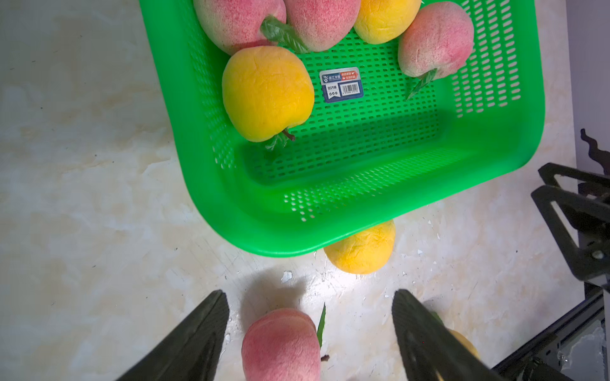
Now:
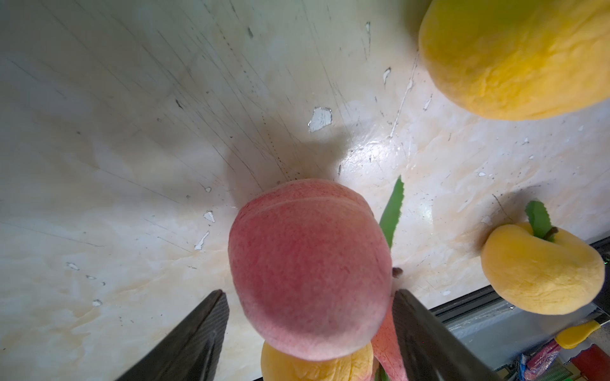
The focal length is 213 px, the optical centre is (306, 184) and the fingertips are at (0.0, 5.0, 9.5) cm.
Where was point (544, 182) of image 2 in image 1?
[434, 297]
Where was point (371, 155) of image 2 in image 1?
[315, 291]
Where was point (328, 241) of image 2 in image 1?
[286, 336]
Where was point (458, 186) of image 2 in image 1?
[374, 305]
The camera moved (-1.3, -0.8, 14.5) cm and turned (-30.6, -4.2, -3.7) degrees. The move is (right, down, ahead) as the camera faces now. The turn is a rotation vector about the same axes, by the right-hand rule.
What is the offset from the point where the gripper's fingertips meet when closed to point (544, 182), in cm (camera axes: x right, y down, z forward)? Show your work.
Match in image 1: (434, 297)
Lens distortion: small
Without the rotation = (434, 297) rotated by (30.6, 4.2, 3.7) degrees = (435, 184)
Parallax in x = 435 - 544 = -109 px
Pixels from centre = 435 - 306 = 129 px
Depth = (focal length * move right - pixels from centre * move ahead) / parallax = (213 * (-1.3) - 129 * 14.5) / (-109) = (-276.9 - 1870.5) / (-109) = -2147.4 / (-109) = 19.7 cm
Right of the camera = (x - centre x) * depth / focal length = (544 - 306) * 19.7 / 213 = 22.0 cm
Down from the camera = (y - centre y) * depth / focal length = (182 - 184) * 19.7 / 213 = -0.2 cm
From the fingertips = (right, down, depth) - fingertips = (22.0, -0.2, 19.7) - (0.0, 5.0, 9.5) = (22.0, -5.2, 10.2) cm
Between the fingers? no
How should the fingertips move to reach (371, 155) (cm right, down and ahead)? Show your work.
Match in image 1: (315, 291)
Lens distortion: small
Without the rotation = (315, 291) rotated by (30.6, 4.2, 3.7) degrees = (327, 170)
Parallax in x = 327 - 371 = -44 px
Pixels from centre = 327 - 306 = 21 px
Depth = (focal length * move right - pixels from centre * move ahead) / parallax = (213 * (-1.3) - 21 * 14.5) / (-44) = (-276.9 - 304.5) / (-44) = -581.4 / (-44) = 13.2 cm
Right of the camera: about 4.0 cm
Down from the camera: about -1.6 cm
From the fingertips = (right, down, depth) - fingertips = (4.0, -1.6, 13.2) - (0.0, 5.0, 9.5) = (4.0, -6.6, 3.7) cm
Between the fingers? no
